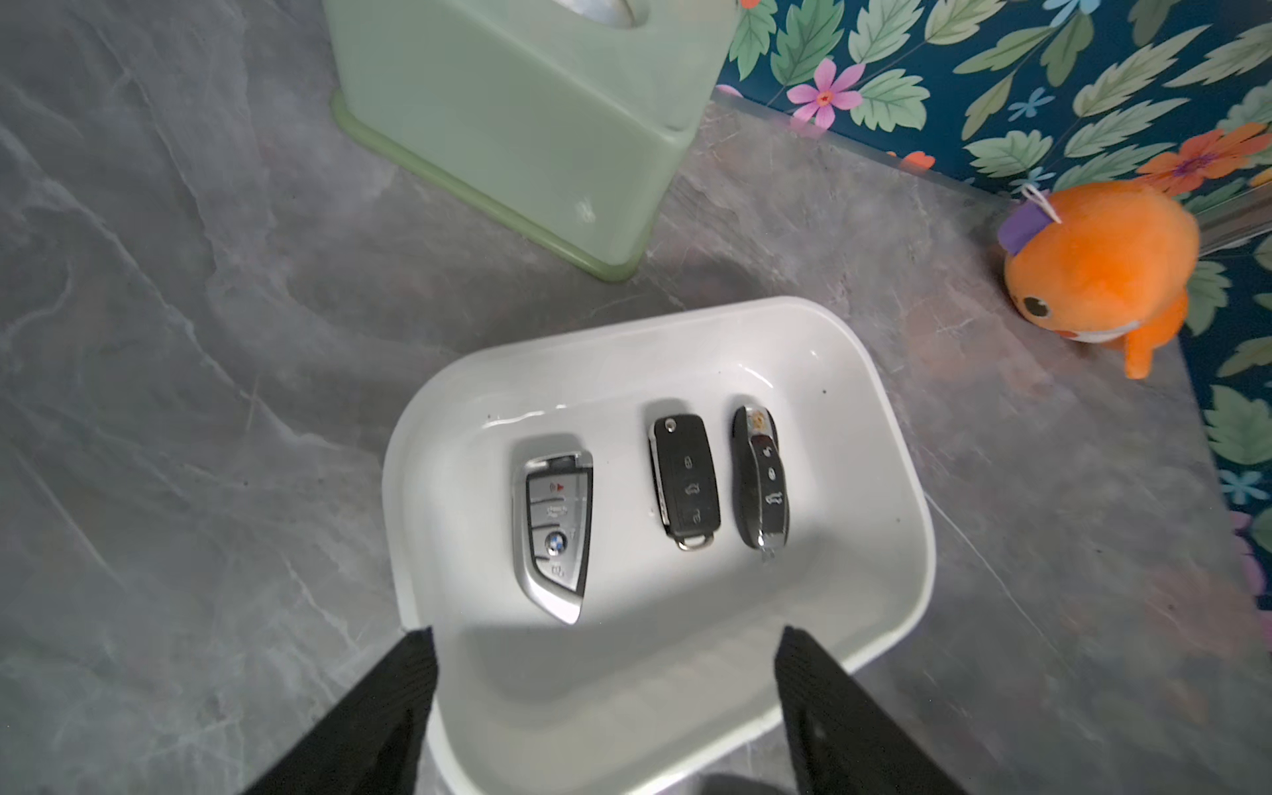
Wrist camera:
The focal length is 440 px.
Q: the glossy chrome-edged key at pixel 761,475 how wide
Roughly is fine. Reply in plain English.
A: About 1 inch, judging by the image.
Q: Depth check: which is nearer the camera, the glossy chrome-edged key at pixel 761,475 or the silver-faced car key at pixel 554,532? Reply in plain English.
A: I'd say the silver-faced car key.
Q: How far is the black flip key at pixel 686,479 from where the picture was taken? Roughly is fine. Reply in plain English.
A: 9 inches.
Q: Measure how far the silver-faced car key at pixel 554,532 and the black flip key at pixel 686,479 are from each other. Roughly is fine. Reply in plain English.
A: Approximately 3 inches.
